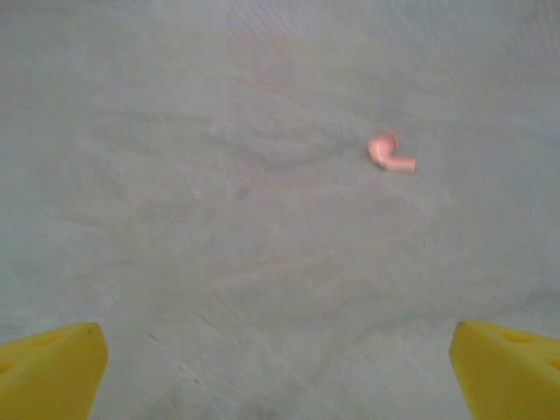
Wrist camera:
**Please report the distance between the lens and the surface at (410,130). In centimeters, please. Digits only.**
23.5

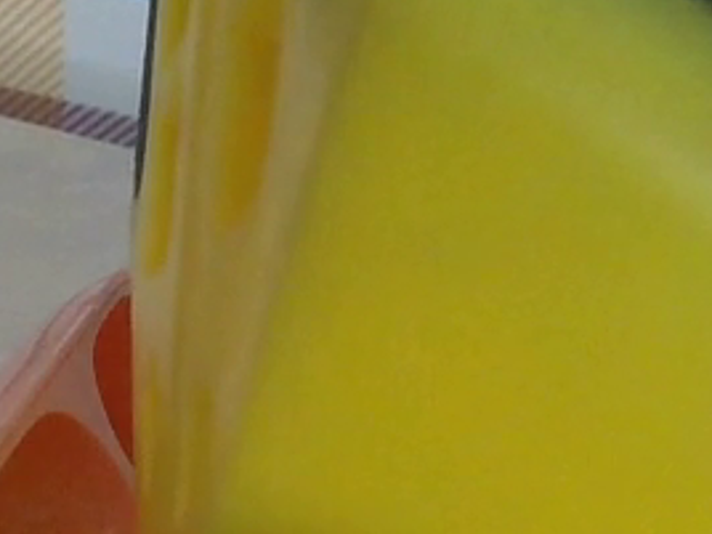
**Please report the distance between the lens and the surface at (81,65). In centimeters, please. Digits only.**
76.1

